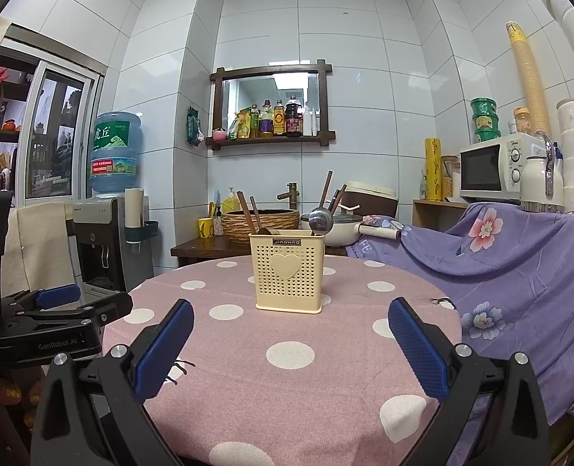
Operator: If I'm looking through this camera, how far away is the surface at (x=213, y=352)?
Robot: 1.1 feet
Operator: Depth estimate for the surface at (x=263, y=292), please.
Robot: 1.5 feet
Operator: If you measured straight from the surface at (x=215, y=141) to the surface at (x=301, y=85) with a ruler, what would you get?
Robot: 2.1 feet
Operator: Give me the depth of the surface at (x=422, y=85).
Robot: 4.0 feet
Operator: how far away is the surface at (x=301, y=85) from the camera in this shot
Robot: 4.3 feet
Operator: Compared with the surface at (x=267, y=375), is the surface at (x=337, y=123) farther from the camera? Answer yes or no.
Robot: yes
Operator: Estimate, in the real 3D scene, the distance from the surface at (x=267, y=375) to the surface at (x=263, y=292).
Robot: 0.7 feet
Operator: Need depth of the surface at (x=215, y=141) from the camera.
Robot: 4.3 feet
